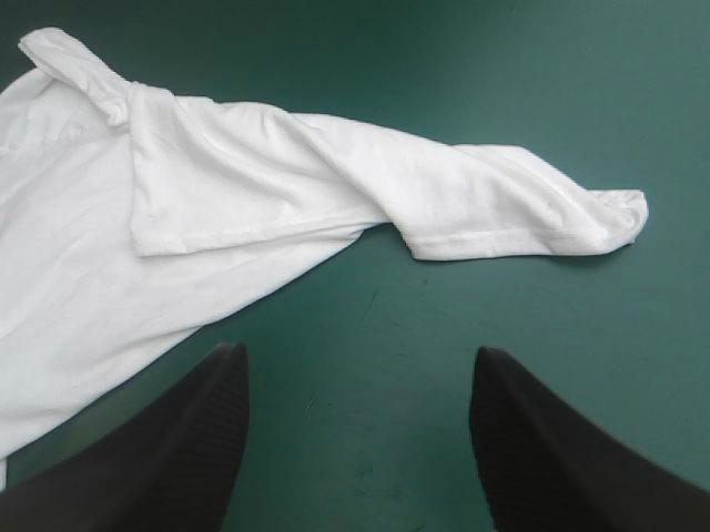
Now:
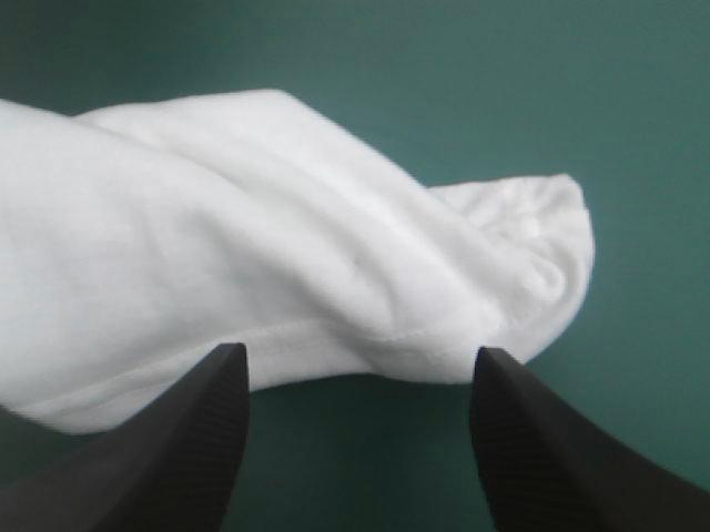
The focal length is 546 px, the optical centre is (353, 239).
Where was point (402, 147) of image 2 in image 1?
[572, 174]
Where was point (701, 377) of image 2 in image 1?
[702, 282]
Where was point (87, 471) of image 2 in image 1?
on the gripper
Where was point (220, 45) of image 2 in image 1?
[498, 129]
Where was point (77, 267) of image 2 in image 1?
[444, 190]
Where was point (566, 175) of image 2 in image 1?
[639, 189]
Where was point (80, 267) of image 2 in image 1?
[445, 190]
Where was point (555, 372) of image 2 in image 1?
[633, 270]
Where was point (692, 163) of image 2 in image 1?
[702, 195]
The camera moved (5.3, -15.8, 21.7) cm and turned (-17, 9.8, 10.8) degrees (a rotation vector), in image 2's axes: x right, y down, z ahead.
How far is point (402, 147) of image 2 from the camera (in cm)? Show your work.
Same point in image 1: (572, 174)
Lens distortion: small
With the camera's turn undone = (572, 174) rotated by (17, -9.8, -10.8) degrees = (452, -27)
Disparity in y = -27 - 147 = -174 px
Pixels from centre = -27 - 239 = -266 px
Depth = (focal length * move down - pixels from centre * move ahead) / disparity = (546 * (-15.8) - (-266) * 21.7) / (-174) = (-8626.8 - (-5772.2)) / (-174) = -2854.6 / (-174) = 16.4 cm
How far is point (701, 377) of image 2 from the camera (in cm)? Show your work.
Same point in image 1: (702, 282)
Lens distortion: small
With the camera's turn undone = (702, 282) rotated by (17, -9.8, -10.8) degrees = (579, 67)
Disparity in y = 67 - 377 = -310 px
Pixels from centre = 67 - 239 = -172 px
Depth = (focal length * move down - pixels from centre * move ahead) / disparity = (546 * (-15.8) - (-172) * 21.7) / (-310) = (-8626.8 - (-3732.4)) / (-310) = -4894.4 / (-310) = 15.8 cm
